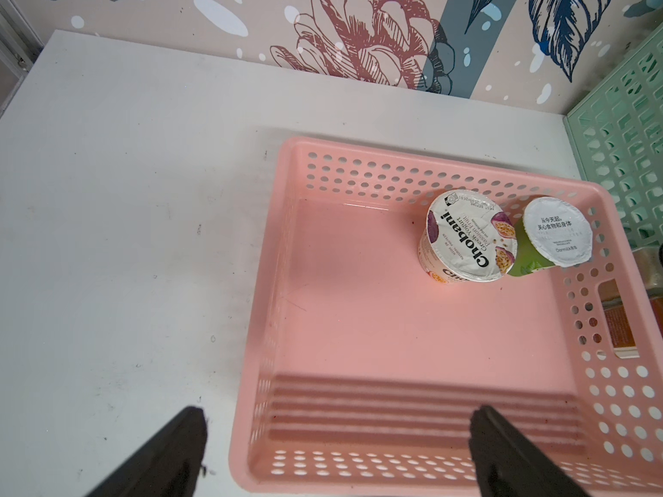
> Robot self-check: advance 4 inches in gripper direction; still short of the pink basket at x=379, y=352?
yes
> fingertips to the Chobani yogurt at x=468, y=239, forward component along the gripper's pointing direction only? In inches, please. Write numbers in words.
eight inches
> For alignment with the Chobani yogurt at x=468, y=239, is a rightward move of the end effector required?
yes
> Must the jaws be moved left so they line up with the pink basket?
no
